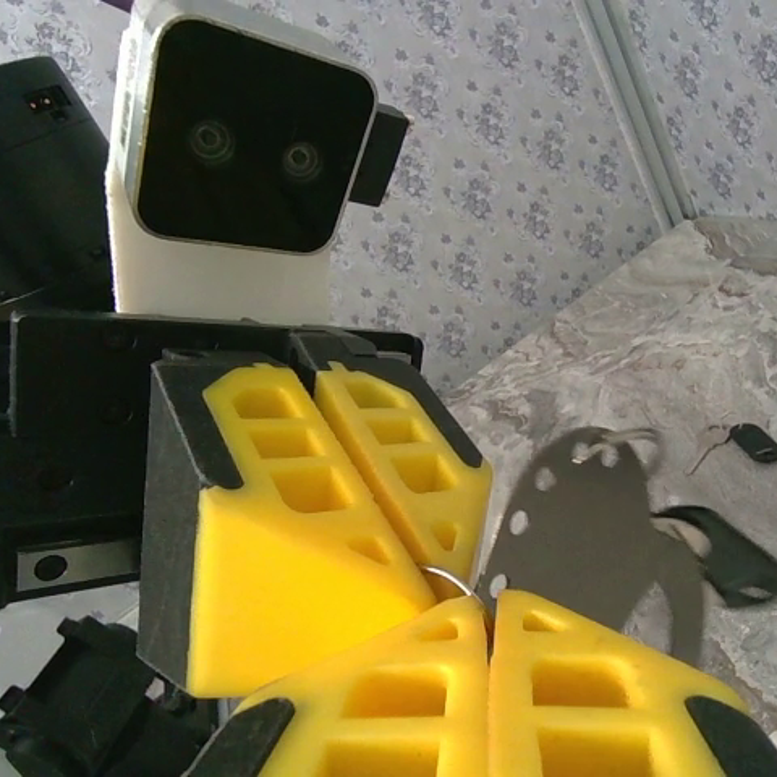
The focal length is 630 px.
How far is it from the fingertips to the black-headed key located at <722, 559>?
340 millimetres
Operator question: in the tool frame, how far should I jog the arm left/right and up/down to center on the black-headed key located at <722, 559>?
right: 150 millimetres / down: 190 millimetres
